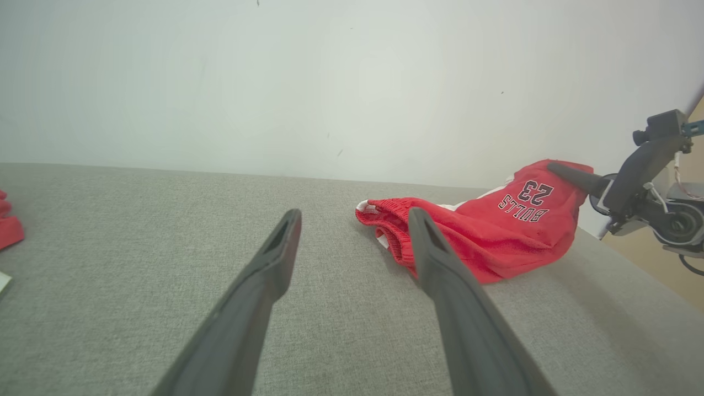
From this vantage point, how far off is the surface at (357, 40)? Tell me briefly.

I'd say 51.7 centimetres.

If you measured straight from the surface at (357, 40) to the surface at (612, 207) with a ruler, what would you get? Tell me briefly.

The distance is about 47.4 centimetres.

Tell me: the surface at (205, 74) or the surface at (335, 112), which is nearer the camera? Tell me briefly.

The surface at (205, 74) is closest.

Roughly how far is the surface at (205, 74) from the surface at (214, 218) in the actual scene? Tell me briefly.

Approximately 31.9 centimetres.

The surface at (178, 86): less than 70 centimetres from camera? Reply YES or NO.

YES

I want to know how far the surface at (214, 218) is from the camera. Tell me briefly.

Estimated at 28.6 centimetres.

